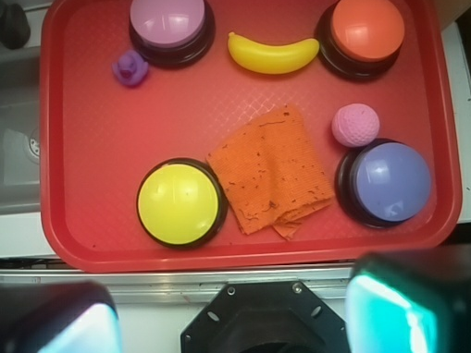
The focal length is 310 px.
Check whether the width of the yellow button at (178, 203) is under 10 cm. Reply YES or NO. YES
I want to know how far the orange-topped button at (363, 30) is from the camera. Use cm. 27
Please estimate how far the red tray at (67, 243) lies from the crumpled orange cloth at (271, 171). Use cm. 21
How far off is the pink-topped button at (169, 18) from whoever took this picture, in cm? 29
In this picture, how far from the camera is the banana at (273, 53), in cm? 28
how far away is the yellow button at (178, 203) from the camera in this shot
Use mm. 265
